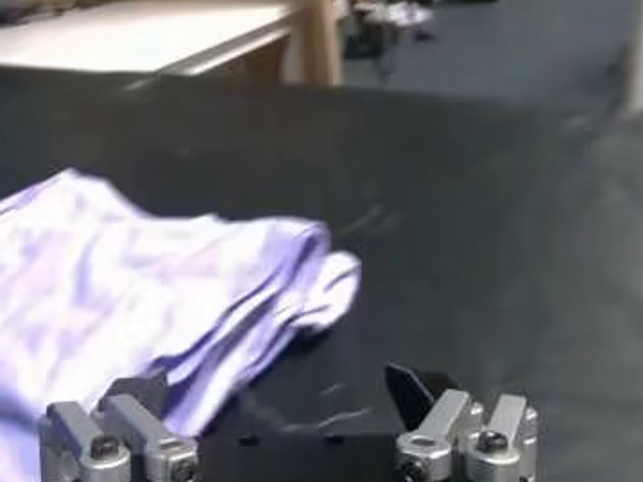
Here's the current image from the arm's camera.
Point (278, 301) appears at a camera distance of 11.5 inches.
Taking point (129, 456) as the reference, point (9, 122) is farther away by 22.3 inches.
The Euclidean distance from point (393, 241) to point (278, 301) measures 4.9 inches.
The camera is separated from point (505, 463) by 5.7 inches.
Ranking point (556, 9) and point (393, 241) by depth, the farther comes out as point (556, 9).
